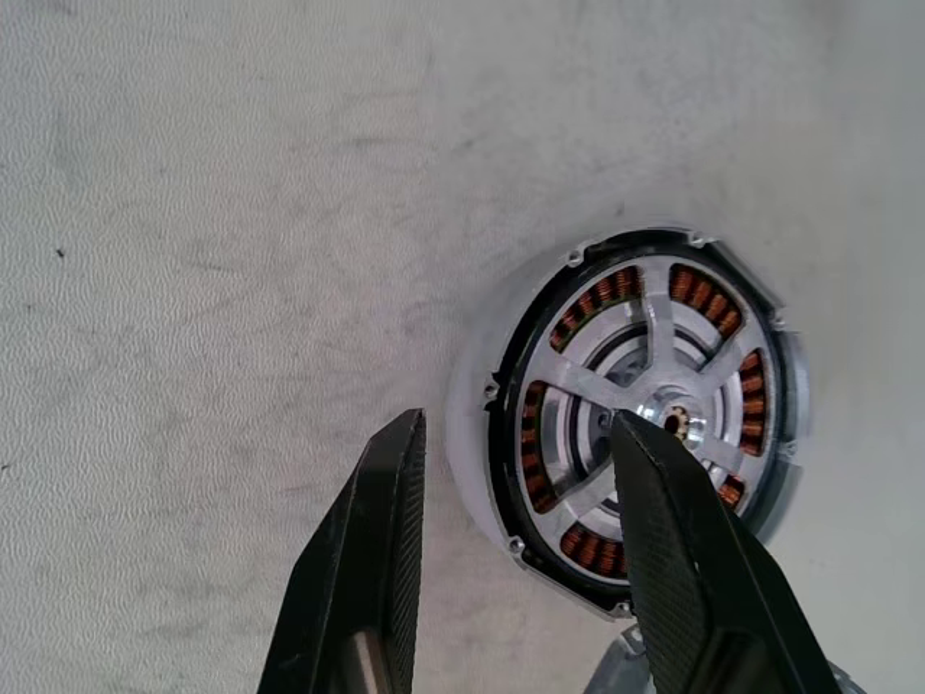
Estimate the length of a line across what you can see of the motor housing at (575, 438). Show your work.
Physical span: about 9.6 cm
Opposite edges: (465, 505), (781, 316)
Span in pixels = sqrt((781 - 465)^2 + (505 - 316)^2) = 368 px
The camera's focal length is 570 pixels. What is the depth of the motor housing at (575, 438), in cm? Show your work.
Depth = focal length * physical span / span in pixels = 570 * 9.6 / 368 = 14.9 cm
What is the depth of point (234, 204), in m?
0.135
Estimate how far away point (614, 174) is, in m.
0.172
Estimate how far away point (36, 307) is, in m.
0.122
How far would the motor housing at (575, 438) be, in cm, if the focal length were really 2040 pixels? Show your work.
Depth = focal length * physical span / span in pixels = 2040 * 9.6 / 368 = 53.2 cm
